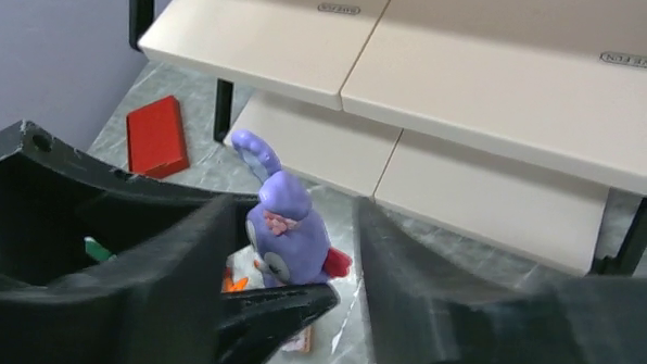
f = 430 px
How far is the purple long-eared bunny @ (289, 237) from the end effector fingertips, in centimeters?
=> 1.2 centimeters
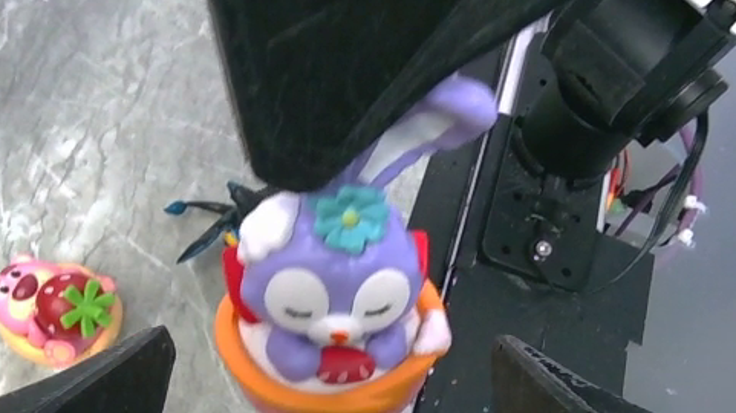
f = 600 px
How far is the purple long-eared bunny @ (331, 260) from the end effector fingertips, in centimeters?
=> 4.5 centimeters
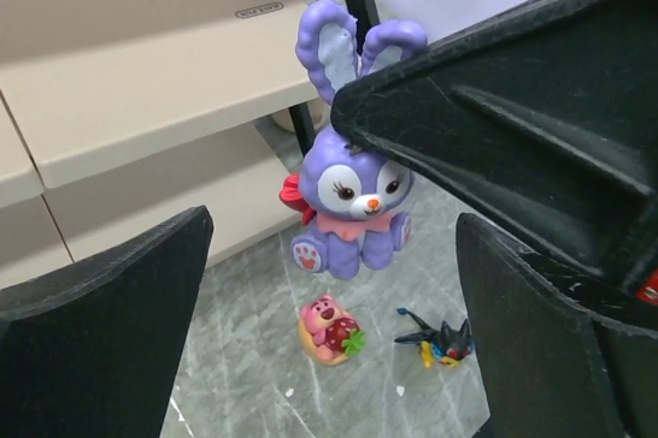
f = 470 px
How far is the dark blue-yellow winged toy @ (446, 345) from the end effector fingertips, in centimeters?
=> 33.4 centimeters
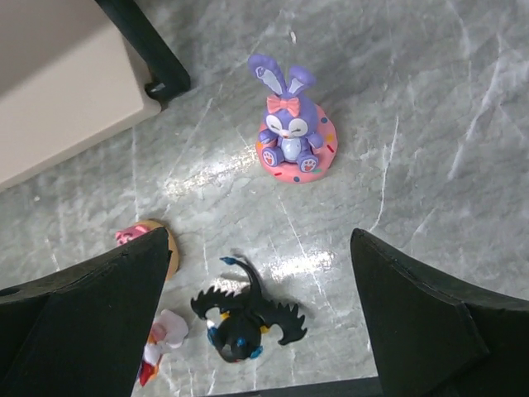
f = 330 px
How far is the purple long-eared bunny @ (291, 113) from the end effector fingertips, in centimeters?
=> 9.0 centimeters
